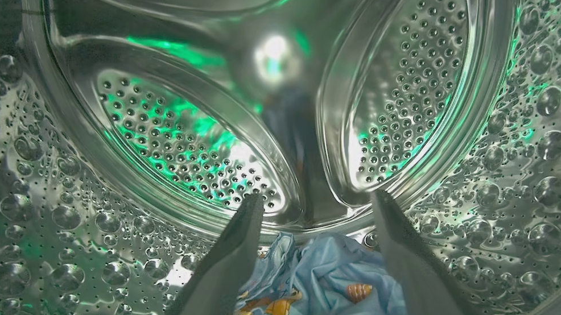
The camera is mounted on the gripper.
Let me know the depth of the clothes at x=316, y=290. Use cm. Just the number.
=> 17.5
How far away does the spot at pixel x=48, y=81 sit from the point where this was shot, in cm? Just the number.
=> 31.8
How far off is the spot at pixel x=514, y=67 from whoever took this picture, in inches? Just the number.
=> 9.9
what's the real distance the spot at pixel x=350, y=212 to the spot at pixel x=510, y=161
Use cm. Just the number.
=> 20.1
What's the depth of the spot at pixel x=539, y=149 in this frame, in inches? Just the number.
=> 8.6
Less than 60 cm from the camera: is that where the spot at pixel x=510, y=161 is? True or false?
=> true
